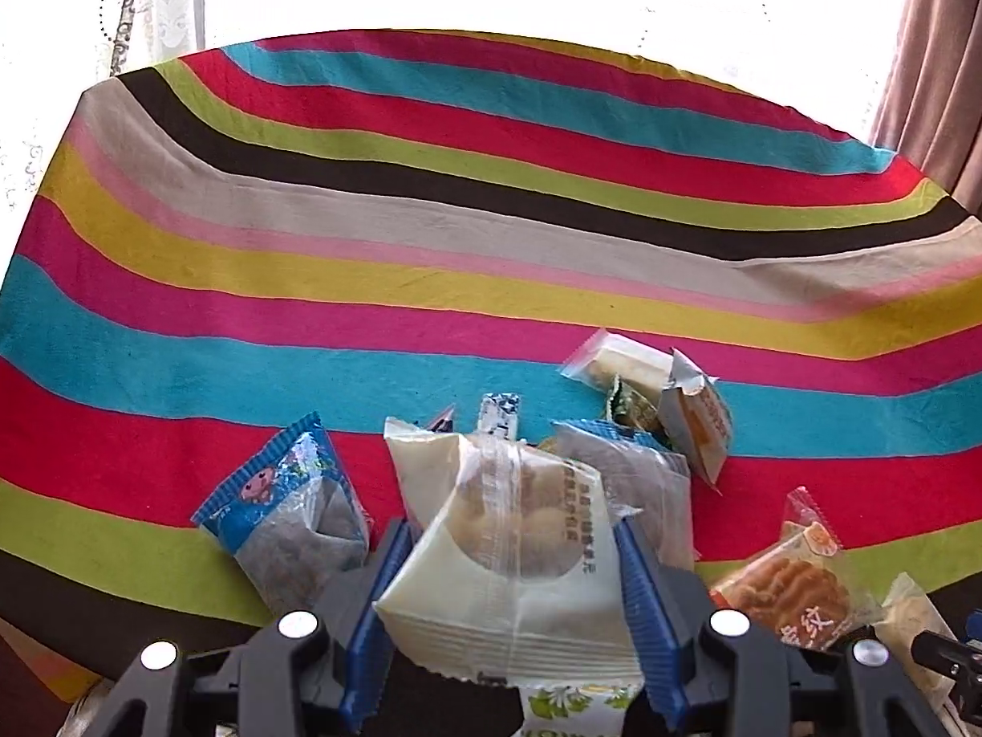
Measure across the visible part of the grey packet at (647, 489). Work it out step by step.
Actual span ≈ 6.5 cm
Edge pixels: (569, 420), (691, 527)
Apparent span = √((691 − 569)² + (527 − 420)²) = 162 px
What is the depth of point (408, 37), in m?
0.448
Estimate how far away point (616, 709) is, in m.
0.147
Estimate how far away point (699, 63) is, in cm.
48.6
